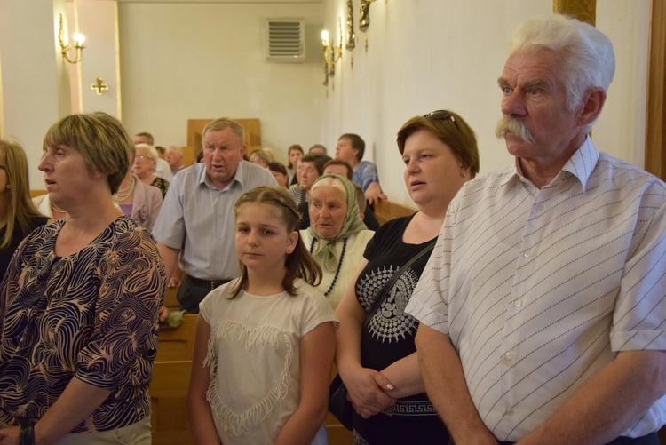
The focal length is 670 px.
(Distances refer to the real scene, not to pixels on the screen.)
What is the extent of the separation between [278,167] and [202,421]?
5.33 meters

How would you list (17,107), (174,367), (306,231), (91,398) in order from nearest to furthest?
1. (91,398)
2. (174,367)
3. (306,231)
4. (17,107)

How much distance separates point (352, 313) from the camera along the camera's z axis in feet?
7.15

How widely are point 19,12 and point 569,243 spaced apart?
793cm

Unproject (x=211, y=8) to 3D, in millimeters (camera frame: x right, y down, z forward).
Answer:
(-2380, -4202, 13172)

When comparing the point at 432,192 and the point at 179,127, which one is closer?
the point at 432,192

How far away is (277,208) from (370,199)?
4.19m

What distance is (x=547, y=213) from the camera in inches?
58.6

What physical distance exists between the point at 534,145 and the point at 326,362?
0.94 m

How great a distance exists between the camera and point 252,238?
213 cm

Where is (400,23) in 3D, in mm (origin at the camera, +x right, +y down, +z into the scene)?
(555, -1626, 5484)

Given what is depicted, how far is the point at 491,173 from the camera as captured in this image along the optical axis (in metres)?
1.71

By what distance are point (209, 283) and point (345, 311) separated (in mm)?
1847

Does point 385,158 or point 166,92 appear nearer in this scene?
point 385,158

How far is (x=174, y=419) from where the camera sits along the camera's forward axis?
2.52m

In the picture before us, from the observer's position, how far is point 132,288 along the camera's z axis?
5.85 feet

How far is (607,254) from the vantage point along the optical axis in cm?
137

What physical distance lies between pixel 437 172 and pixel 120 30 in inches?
489

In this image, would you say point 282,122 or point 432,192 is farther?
point 282,122

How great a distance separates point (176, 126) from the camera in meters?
13.3

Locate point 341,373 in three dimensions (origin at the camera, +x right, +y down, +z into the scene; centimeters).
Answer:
(3, 46, 206)

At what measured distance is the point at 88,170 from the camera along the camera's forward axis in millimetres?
1870

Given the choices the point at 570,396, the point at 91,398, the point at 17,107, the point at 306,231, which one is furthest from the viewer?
the point at 17,107
